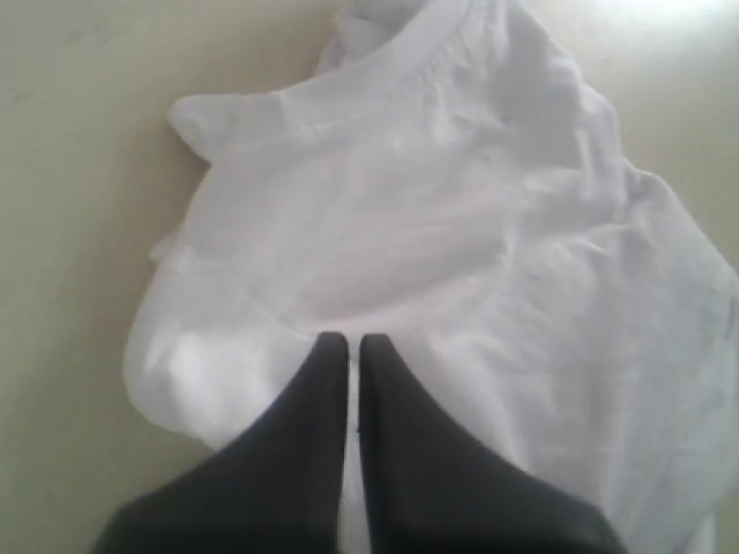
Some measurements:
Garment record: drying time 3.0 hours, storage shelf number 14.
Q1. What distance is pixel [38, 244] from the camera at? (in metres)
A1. Maybe 0.196 m.

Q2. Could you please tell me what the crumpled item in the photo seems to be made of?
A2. Soft, thin fabric

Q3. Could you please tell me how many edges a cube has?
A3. 12 edges

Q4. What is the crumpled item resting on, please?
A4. A plain, pale surface

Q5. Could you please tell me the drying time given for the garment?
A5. 3.0 hours

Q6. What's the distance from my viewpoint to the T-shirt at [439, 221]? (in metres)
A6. Close to 0.242 m.

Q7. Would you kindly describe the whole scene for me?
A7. A crumpled white piece of cloth, which looks like a garment, lies on a plain, pale surface. Two dark gripper fingers reach in from the bottom of the view, and a bright patch of light shows in the top right corner.

